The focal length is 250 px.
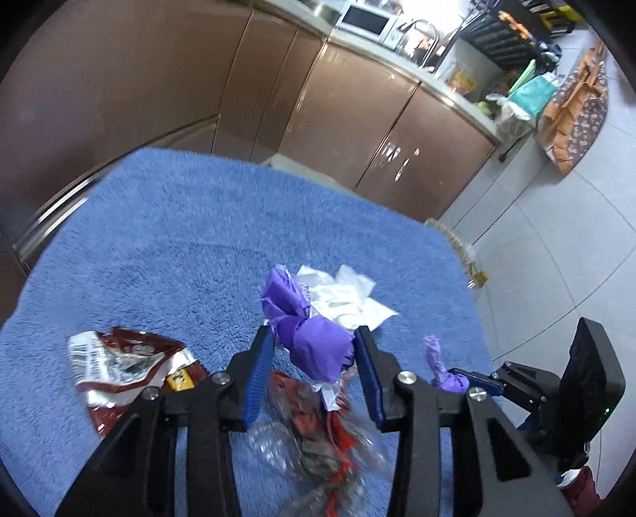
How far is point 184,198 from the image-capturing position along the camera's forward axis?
0.805 ft

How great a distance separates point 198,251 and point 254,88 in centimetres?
63.9

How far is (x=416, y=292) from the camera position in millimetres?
303

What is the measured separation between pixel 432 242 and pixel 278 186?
27.8 centimetres

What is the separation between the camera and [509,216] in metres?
0.77

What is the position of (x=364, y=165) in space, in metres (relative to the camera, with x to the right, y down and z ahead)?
(0.238, -0.492, 1.082)

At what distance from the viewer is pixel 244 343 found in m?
0.18

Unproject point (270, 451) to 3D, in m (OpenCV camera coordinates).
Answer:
(-0.032, 0.131, 0.137)

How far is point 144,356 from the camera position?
0.395ft

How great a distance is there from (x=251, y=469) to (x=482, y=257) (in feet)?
3.56

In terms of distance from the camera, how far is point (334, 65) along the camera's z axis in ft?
2.56

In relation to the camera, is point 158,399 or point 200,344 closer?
point 158,399

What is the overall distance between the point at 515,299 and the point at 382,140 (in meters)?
0.85

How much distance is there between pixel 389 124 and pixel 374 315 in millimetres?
1008

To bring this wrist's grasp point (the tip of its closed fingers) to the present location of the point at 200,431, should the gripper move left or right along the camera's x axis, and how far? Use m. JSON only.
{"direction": "left", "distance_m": 0.032}

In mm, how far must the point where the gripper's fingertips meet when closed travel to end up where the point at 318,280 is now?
86

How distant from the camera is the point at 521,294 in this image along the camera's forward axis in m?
0.58

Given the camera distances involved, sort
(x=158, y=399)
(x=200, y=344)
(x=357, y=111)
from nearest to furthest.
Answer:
(x=158, y=399) → (x=200, y=344) → (x=357, y=111)

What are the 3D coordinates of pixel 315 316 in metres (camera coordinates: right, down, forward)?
(0.000, 0.024, 0.118)

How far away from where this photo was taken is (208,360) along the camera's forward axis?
0.16 meters

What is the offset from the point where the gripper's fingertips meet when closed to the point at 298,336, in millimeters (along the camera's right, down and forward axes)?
(-8, -3, -19)

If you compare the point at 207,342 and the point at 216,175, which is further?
the point at 216,175

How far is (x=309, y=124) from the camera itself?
1.01 m

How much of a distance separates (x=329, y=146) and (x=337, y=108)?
19.4cm

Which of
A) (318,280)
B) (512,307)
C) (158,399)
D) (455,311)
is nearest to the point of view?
(158,399)

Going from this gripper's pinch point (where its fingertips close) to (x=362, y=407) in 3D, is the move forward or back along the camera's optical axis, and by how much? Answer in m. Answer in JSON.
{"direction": "forward", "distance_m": 0.056}
